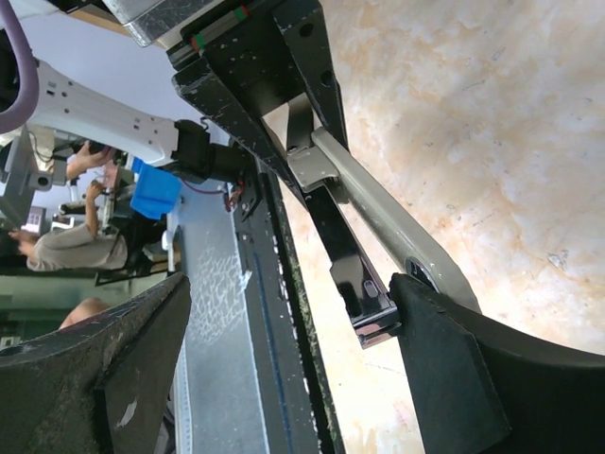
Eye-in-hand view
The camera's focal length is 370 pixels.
### From the camera's point of view, is the point at x=351, y=365 more than 7.9 inches away? Reply YES or NO.
YES

### From the camera's point of view, how much farther is the point at x=31, y=306 than the point at x=256, y=342 (inches)? Answer in a sentence.
The range offset of the point at x=31, y=306 beyond the point at x=256, y=342 is 153.5 inches.

### What's the camera depth reading for the point at x=71, y=65 (inches)? Answer in a sentence.
Seen from the camera, the point at x=71, y=65 lies at a depth of 28.8 inches.

### How far from the camera would you say the point at x=400, y=358 is (inches)? Answer in a sentence.
The camera is separated from the point at x=400, y=358 by 12.6 inches.

